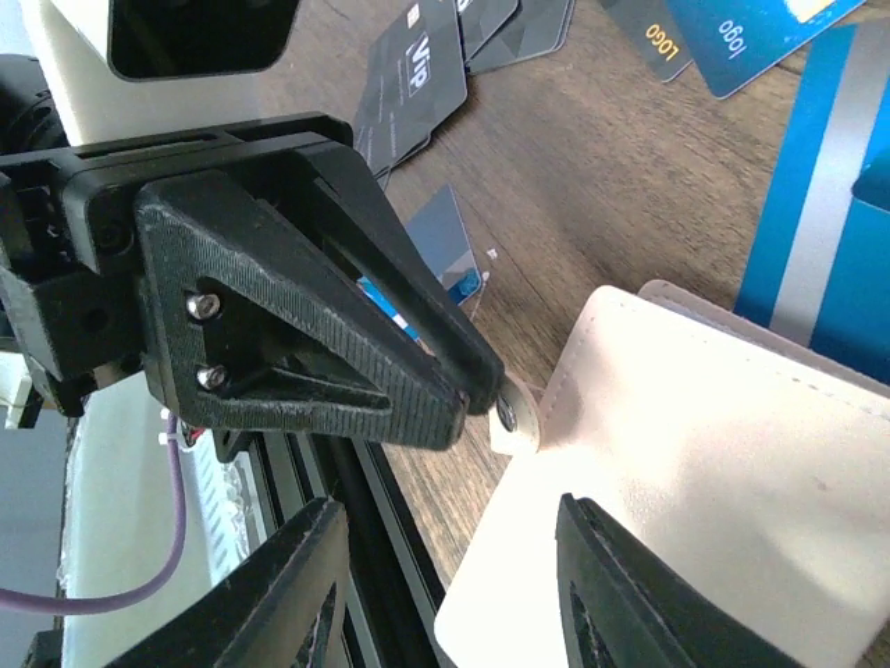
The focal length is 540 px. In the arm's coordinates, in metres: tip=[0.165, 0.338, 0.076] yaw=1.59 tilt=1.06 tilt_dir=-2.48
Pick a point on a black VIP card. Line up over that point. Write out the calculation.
Black VIP card: pixel (647, 24)
Where the gripper would land: (641, 528)
Offset right in the picture ≈ 0.024 m
Offset up in the picture ≈ 0.144 m
Picture right, in the arm's axes = (cos(yaw), sin(yaw)) = (cos(1.59), sin(1.59)) = (-0.019, 1.000)
Picture up, in the arm's axes = (-sin(yaw), cos(yaw)) = (-1.000, -0.019)
Move = offset right * picture right + offset up * picture up = 0.024 * (-0.019, 1.000) + 0.144 * (-1.000, -0.019) = (-0.144, 0.021) m
New position = tip + move = (0.165, 0.338) + (-0.144, 0.021) = (0.021, 0.359) m
Distance to move = sqrt((-0.144)^2 + 0.021^2) = 0.146 m
Lined up before moving (within 0.02 m)? 0.146 >= 0.02, so no
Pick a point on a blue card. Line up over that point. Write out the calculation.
Blue card: pixel (816, 274)
Where the gripper would land: (641, 528)
Offset right in the picture ≈ 0.050 m
Offset up in the picture ≈ 0.053 m
Picture right, in the arm's axes = (cos(yaw), sin(yaw)) = (cos(1.59), sin(1.59)) = (-0.019, 1.000)
Picture up, in the arm's axes = (-sin(yaw), cos(yaw)) = (-1.000, -0.019)
Move = offset right * picture right + offset up * picture up = 0.050 * (-0.019, 1.000) + 0.053 * (-1.000, -0.019) = (-0.054, 0.049) m
New position = tip + move = (0.165, 0.338) + (-0.054, 0.049) = (0.111, 0.387) m
Distance to move = sqrt((-0.054)^2 + 0.049^2) = 0.073 m
Lined up before moving (within 0.02 m)? 0.073 >= 0.02, so no
